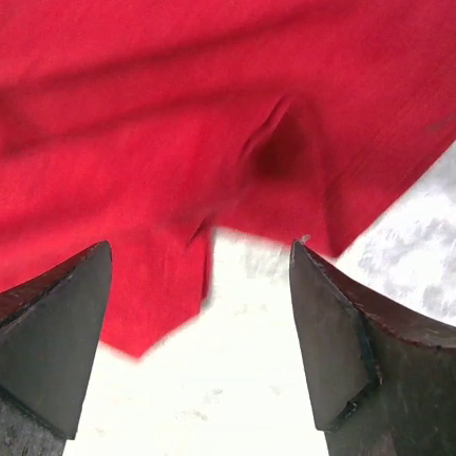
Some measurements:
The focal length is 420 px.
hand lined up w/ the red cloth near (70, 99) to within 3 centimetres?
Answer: nope
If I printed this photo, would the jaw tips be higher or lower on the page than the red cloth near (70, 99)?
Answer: lower
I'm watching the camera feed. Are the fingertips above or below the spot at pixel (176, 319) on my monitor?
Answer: above
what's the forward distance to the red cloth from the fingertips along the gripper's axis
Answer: ~9.5 centimetres
